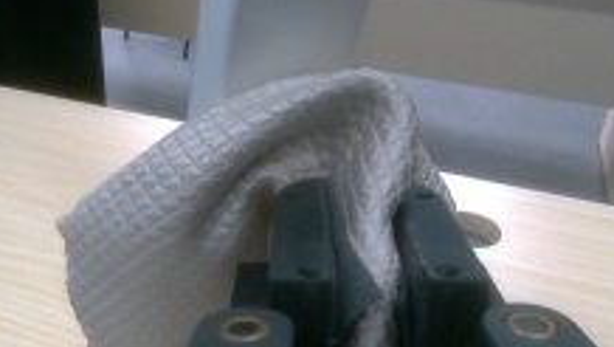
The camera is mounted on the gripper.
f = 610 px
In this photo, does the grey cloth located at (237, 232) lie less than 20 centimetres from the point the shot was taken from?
yes

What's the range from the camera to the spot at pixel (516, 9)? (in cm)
Close to 149.9 centimetres.

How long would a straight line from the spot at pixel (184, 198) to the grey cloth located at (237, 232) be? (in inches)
That's roughly 0.5 inches.

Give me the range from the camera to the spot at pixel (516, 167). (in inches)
It's roughly 76.1 inches from the lens.

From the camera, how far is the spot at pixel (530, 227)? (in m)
Roughly 0.479 metres.

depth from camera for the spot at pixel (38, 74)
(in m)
Estimated at 1.328 metres.

